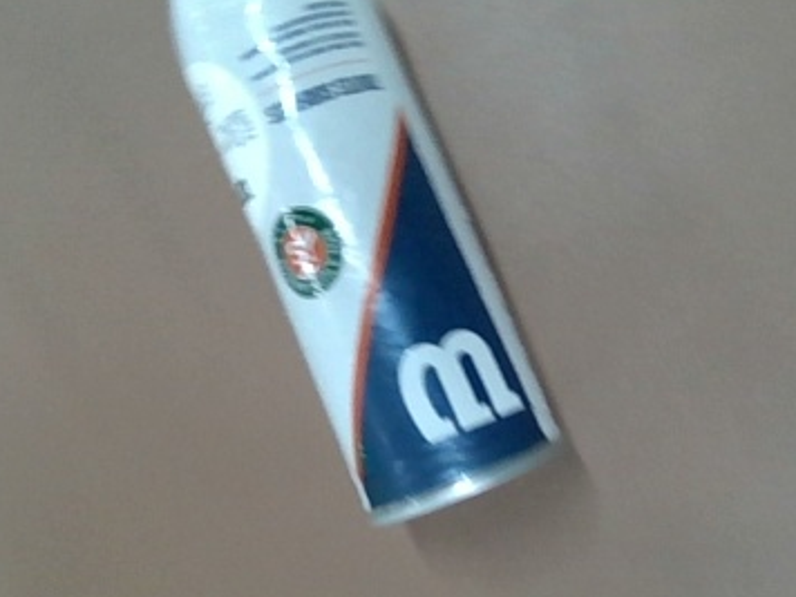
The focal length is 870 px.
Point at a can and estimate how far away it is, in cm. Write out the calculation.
Pixel: (327, 148)
Opposite edges: (260, 246), (445, 168)
Span in pixels = √((445 − 260)² + (246 − 168)²) = 201 px
True span ≈ 6.8 cm
Distance from the camera = focal length × true span / span in pixels = 870 × 6.8 / 201 = 29.4 cm
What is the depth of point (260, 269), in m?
0.370
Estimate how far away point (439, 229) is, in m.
0.283
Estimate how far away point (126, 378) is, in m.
0.390
